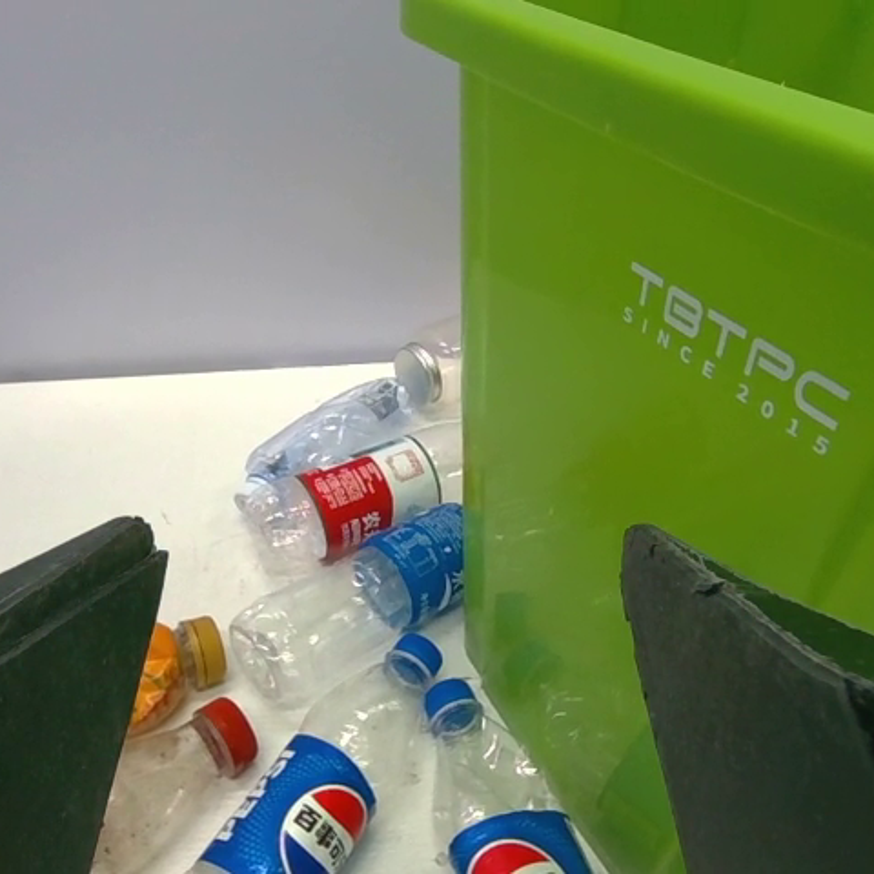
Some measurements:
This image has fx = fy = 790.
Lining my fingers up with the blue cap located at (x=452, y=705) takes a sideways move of 3 cm right.
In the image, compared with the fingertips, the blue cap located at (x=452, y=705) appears lower.
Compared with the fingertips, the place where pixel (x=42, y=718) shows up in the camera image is lower.
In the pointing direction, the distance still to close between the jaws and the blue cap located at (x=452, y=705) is 9 cm.
